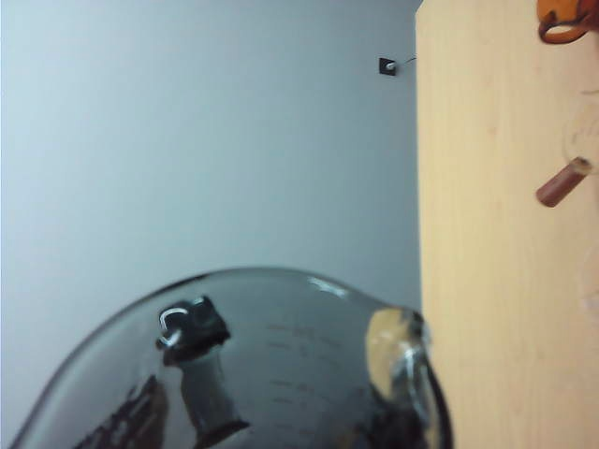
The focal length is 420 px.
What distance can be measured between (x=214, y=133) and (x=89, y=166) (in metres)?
0.463

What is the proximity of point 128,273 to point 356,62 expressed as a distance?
1371mm

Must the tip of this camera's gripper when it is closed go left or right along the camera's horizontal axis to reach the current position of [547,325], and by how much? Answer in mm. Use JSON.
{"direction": "right", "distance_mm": 227}

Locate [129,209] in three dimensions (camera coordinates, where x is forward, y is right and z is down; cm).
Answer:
(147.1, -61.3, -5.7)

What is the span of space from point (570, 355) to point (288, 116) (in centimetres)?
158.5

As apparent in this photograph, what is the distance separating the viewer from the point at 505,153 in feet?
1.559

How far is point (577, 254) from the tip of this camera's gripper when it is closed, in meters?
0.359

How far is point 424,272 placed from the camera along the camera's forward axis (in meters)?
0.630

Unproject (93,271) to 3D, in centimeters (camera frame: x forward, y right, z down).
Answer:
(138.4, -69.4, 14.9)

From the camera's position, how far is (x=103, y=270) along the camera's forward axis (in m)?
1.395

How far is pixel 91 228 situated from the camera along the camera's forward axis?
1.412m

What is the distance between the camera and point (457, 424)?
0.506 metres

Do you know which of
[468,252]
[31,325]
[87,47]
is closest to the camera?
[468,252]

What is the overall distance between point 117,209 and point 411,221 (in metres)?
1.170

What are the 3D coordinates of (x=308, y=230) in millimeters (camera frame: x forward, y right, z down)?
(1689, 4, 20)

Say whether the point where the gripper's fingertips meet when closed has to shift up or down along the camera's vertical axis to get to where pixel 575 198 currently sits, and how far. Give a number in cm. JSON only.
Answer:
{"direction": "up", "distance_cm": 6.1}

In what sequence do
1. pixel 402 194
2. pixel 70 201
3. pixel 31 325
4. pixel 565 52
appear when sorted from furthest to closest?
pixel 402 194 → pixel 70 201 → pixel 31 325 → pixel 565 52

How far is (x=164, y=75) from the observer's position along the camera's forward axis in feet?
5.360

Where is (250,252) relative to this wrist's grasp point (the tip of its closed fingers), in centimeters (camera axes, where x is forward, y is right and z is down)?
(149.6, -20.5, 6.1)

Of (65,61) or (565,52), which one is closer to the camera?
(565,52)

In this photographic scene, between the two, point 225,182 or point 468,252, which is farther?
point 225,182

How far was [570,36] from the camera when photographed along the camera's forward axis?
36.7 cm

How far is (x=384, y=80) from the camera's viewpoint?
2027 millimetres

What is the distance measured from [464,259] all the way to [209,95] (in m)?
1.415

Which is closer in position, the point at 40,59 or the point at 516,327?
the point at 516,327

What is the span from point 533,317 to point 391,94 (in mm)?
1772

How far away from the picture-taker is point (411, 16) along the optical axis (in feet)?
7.191
